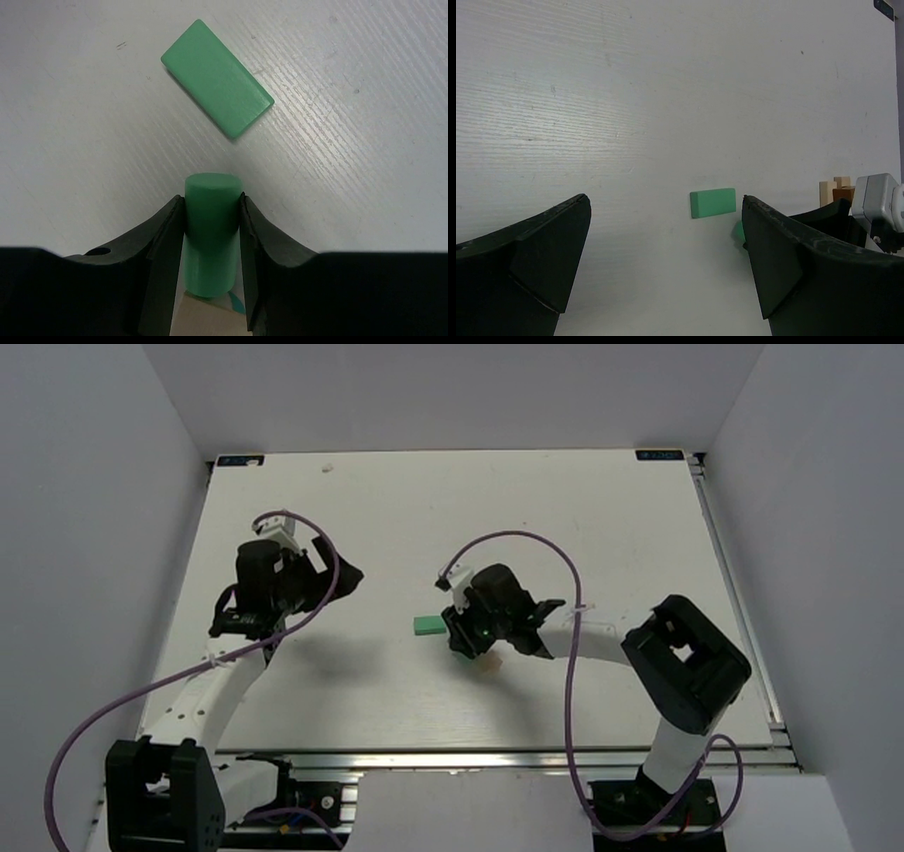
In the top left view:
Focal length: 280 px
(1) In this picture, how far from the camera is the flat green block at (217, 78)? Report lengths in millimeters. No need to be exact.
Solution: 144
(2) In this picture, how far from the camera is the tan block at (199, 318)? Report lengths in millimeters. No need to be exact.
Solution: 144
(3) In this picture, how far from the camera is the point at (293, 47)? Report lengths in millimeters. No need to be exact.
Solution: 150
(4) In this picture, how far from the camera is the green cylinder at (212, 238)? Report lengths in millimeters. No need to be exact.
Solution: 135
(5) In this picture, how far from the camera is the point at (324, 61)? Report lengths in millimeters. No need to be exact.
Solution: 149
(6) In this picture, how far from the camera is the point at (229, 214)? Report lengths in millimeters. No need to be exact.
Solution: 134
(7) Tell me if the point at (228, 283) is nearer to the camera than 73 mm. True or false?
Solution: false
